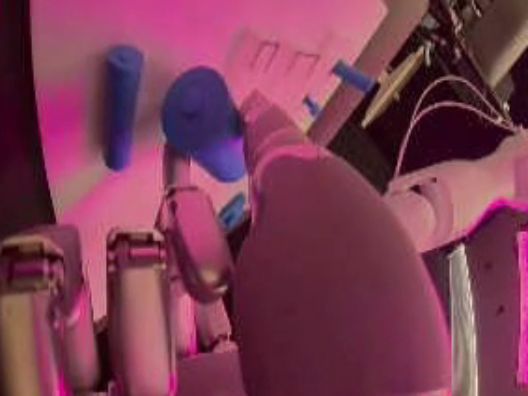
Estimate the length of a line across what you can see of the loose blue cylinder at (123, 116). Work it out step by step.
Real span ≈ 4.6 cm
Opposite edges: (123, 45), (123, 167)
Apparent span = 167 − 45 = 122 px
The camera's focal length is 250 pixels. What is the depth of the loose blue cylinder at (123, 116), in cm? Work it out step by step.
Depth = focal length × real span / apparent span = 250 × 4.6 / 122 = 9.4 cm
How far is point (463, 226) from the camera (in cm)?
32.0
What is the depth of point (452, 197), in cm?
32.2
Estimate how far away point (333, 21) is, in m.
0.199
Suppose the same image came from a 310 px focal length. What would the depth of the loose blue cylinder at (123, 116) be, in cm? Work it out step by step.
Depth = focal length × real span / apparent span = 310 × 4.6 / 122 = 11.7 cm
